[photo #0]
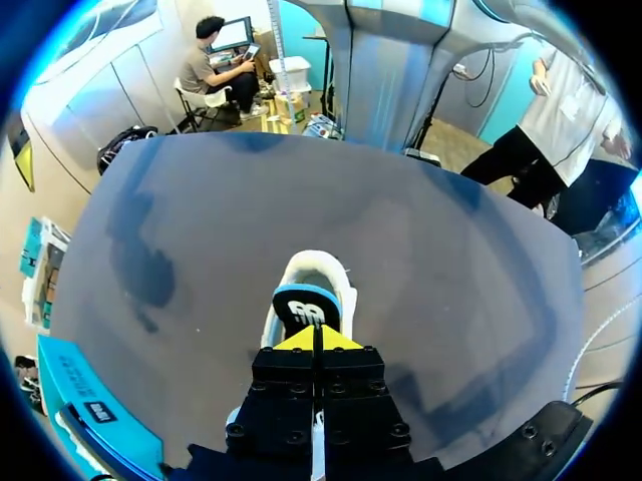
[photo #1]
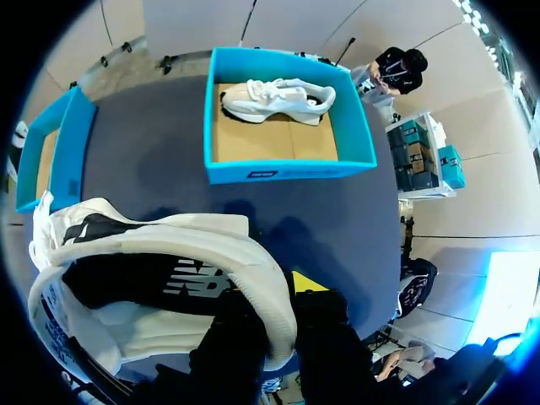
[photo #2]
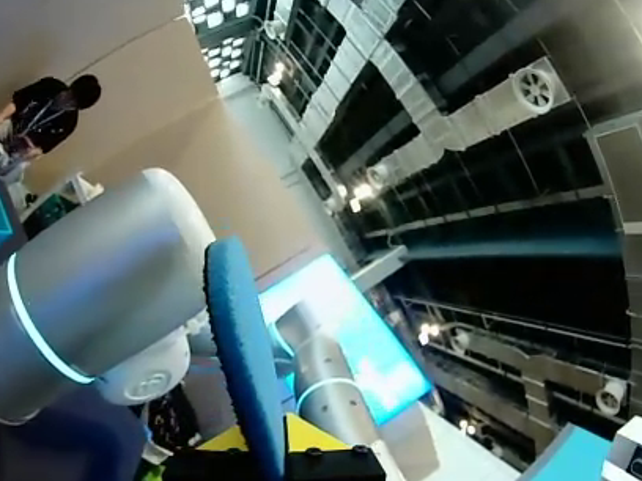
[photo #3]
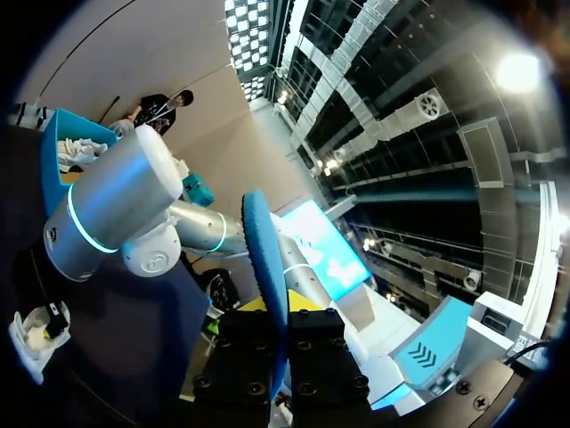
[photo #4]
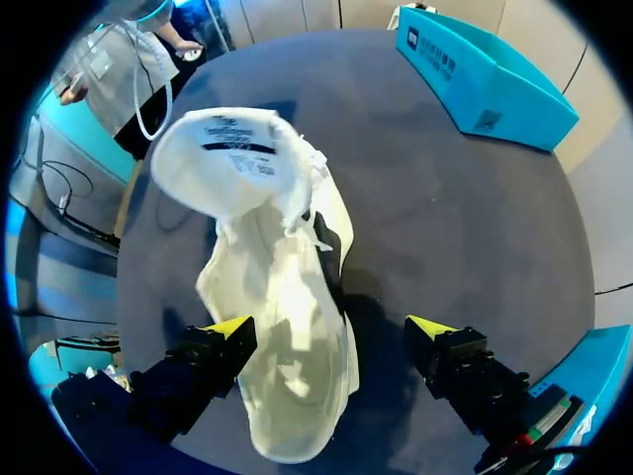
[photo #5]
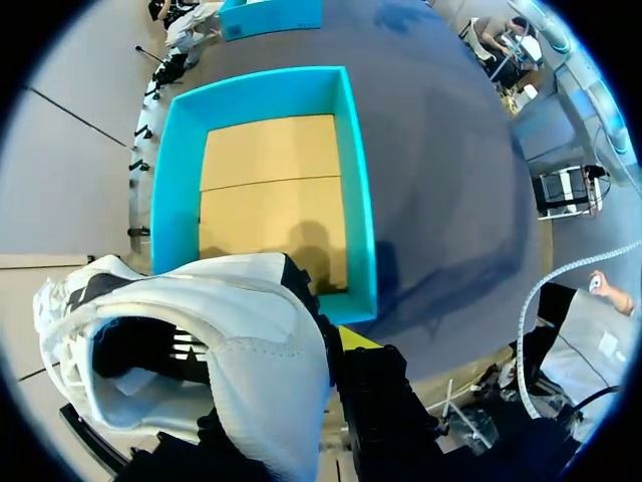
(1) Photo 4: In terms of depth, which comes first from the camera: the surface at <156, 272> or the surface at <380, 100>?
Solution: the surface at <156, 272>
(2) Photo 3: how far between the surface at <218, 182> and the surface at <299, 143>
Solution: 5.846 m
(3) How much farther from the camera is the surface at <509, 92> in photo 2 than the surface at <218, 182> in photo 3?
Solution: 0.590 m
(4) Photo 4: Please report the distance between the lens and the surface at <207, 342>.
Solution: 0.065 m
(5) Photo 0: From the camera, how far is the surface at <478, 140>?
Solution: 1.617 m
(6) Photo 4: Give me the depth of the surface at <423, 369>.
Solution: 0.074 m
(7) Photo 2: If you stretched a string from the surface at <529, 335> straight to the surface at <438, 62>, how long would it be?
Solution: 4.565 m
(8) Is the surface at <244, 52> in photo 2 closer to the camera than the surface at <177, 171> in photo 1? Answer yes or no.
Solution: no
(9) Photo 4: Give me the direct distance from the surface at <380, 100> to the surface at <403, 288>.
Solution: 0.290 m
